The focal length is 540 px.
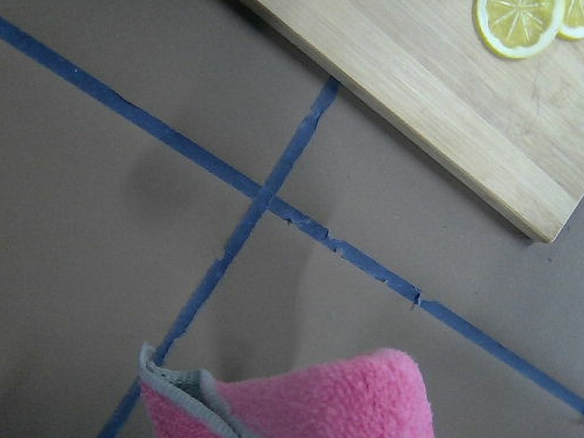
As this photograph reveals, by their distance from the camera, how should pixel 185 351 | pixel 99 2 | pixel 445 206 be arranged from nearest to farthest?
pixel 99 2, pixel 185 351, pixel 445 206

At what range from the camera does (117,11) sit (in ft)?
1.012

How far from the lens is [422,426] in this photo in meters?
0.159

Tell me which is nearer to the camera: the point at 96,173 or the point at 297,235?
the point at 96,173

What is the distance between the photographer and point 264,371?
0.345 metres

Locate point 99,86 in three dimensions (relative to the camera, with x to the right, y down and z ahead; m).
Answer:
(-0.108, -0.074, 0.309)

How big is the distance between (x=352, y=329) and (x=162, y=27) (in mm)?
219

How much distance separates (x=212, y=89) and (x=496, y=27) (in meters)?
0.181

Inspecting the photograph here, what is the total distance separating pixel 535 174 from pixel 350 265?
139 millimetres

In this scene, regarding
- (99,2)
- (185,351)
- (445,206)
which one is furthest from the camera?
(445,206)

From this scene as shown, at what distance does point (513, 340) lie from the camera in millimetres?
384

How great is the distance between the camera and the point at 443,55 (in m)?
0.336

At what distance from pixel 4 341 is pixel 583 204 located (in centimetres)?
39.2

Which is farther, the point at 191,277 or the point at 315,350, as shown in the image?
the point at 315,350

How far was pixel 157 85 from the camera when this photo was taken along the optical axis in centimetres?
31.6

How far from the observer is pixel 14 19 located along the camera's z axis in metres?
0.298

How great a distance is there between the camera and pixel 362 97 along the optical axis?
0.336 meters

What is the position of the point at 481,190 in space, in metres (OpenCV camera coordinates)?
(0.126, -0.019, 0.355)

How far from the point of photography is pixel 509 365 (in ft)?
1.262

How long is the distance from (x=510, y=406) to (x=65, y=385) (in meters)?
0.306

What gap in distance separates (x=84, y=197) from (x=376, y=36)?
19.5 cm

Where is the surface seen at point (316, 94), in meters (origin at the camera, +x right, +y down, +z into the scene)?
(0.016, -0.077, 0.337)

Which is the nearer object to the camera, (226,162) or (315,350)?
(226,162)
